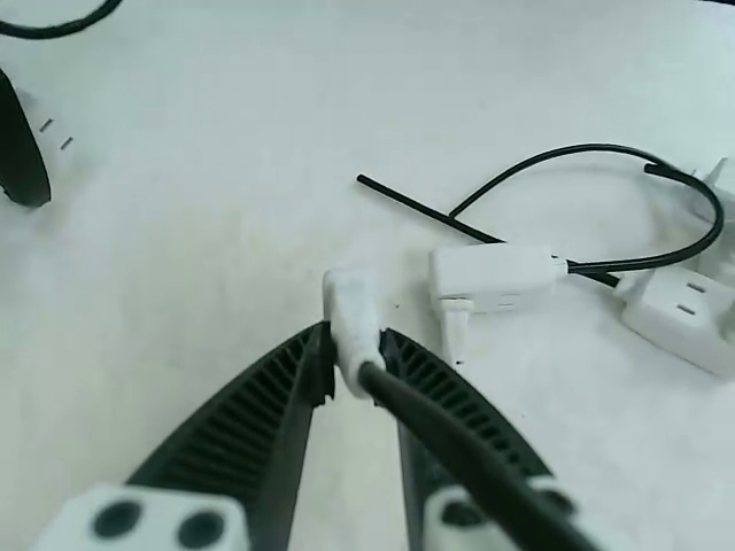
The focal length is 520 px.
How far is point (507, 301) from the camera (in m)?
0.22
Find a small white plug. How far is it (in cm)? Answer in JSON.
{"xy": [347, 303], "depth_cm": 13.8}
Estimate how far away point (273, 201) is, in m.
0.27
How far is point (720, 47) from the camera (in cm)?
32.0
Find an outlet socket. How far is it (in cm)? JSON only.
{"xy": [683, 303], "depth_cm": 20.9}
